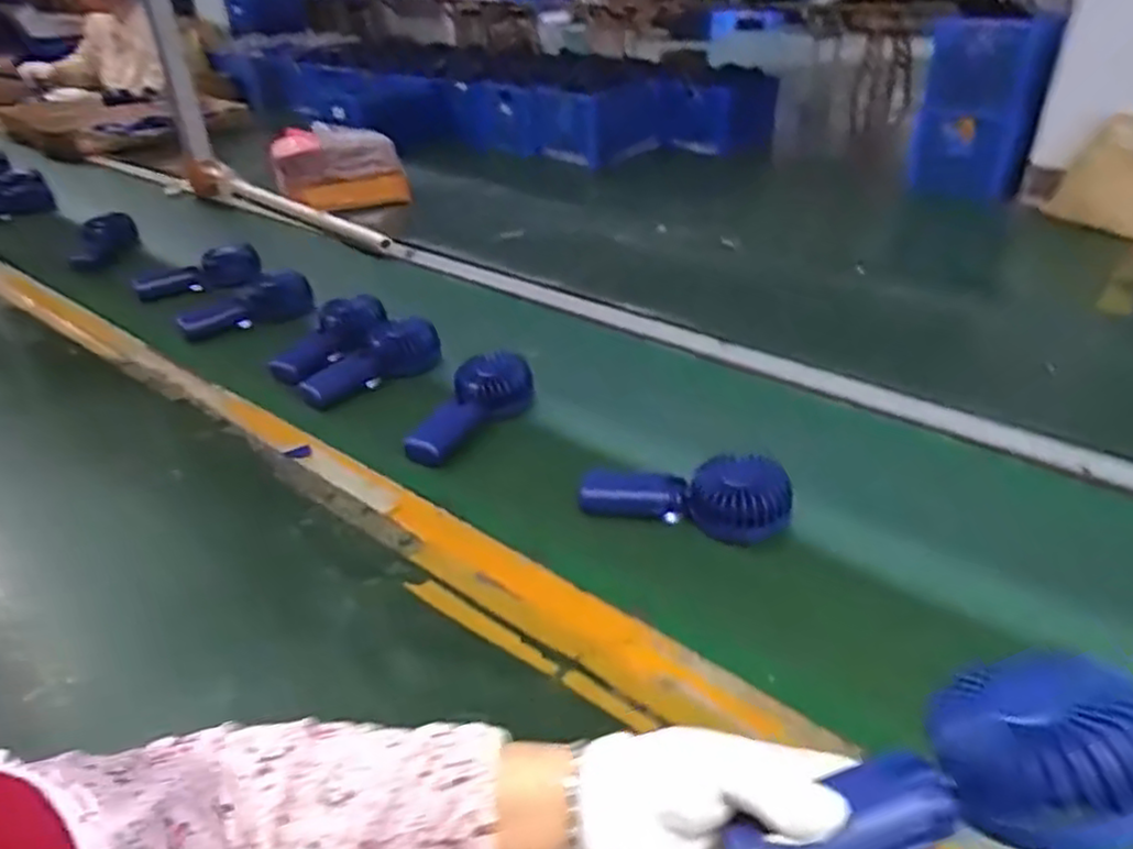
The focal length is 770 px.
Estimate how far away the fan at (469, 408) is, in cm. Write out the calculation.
Edge pixels: (403, 446), (528, 364)
Actual span ≈ 16.0 cm
Span in pixels = sqrt((528 - 403)^2 + (446 - 364)^2) = 149 px
Depth = focal length * actual span / span in pixels = 770 * 16.0 / 149 = 82.7 cm
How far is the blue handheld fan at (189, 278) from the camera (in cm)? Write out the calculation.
Edge pixels: (132, 284), (260, 261)
Actual span ≈ 18.9 cm
Span in pixels = sqrt((260 - 132)^2 + (284 - 261)^2) = 130 px
Depth = focal length * actual span / span in pixels = 770 * 18.9 / 130 = 111.9 cm
